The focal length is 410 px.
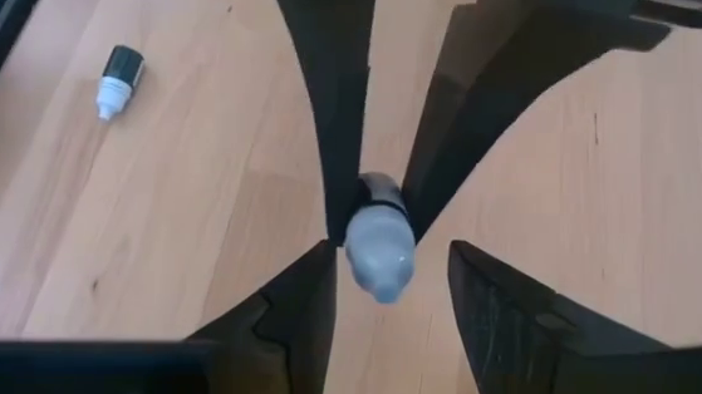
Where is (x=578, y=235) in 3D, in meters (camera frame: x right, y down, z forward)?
(0.131, 0.022, 0.231)

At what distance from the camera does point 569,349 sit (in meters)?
0.057

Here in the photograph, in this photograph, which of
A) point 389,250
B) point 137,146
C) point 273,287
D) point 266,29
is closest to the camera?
point 273,287

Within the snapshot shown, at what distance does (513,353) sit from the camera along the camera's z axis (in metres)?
0.072

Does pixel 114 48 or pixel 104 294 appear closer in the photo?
pixel 104 294

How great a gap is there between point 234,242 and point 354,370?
97 millimetres

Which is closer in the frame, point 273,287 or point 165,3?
point 273,287

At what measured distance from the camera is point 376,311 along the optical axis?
0.220m

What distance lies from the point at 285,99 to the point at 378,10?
0.093 m

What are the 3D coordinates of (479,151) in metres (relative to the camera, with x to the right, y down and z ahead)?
(0.033, -0.012, 0.106)

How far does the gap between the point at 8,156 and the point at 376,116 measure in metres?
0.232

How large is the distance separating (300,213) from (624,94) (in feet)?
0.716

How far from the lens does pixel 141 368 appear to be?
1.34 inches

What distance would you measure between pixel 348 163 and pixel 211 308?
0.153 metres

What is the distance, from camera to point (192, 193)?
9.59 inches

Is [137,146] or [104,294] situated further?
[137,146]

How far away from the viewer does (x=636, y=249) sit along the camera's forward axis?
22.8cm

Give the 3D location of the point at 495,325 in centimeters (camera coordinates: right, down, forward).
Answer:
(2.8, 2.5, 7.9)

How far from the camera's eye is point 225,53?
275 millimetres

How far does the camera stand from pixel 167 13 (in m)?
0.287

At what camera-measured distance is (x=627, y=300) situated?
220 mm

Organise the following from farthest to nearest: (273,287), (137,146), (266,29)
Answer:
1. (266,29)
2. (137,146)
3. (273,287)

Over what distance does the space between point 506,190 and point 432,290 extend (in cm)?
7.5
